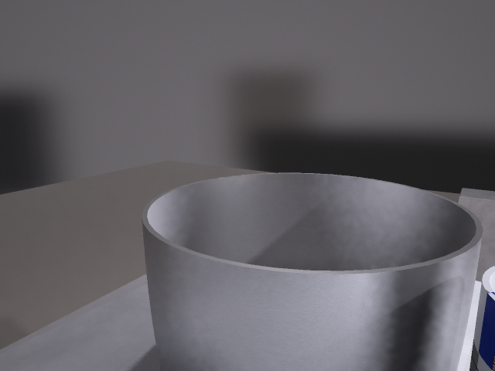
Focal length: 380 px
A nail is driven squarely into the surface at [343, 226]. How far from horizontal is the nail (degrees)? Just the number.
2
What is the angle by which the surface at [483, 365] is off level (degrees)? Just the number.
90
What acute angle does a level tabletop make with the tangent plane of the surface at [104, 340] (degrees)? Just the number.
0
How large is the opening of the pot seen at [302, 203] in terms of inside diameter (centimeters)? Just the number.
25.1
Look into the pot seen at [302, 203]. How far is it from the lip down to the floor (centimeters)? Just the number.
13.6
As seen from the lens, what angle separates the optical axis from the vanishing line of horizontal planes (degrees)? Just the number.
13
